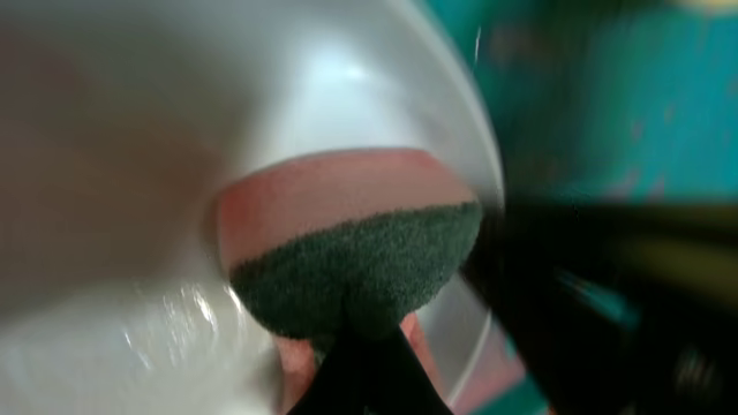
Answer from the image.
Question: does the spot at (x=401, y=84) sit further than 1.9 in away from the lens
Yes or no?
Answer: yes

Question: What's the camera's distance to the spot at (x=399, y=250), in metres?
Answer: 0.081 m

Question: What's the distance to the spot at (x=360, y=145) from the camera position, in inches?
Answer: 3.7 in

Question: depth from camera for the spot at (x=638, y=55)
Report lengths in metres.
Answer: 0.129 m

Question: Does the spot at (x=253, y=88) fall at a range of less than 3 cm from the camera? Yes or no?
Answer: no

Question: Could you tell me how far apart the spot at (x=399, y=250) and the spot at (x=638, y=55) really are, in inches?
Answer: 4.6 in

